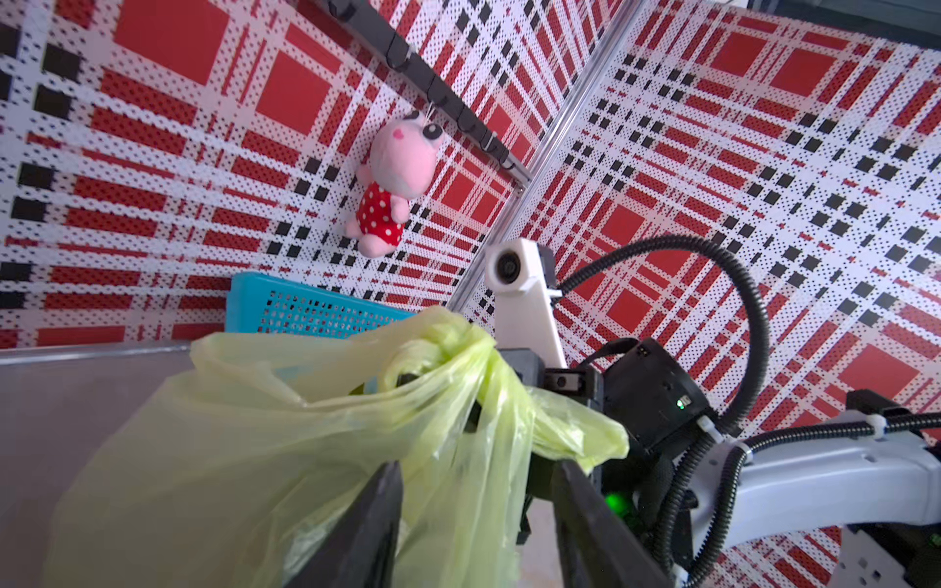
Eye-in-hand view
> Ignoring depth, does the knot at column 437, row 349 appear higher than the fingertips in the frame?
Yes.
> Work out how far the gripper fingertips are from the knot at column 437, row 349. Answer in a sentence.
The knot at column 437, row 349 is 5.5 cm away.
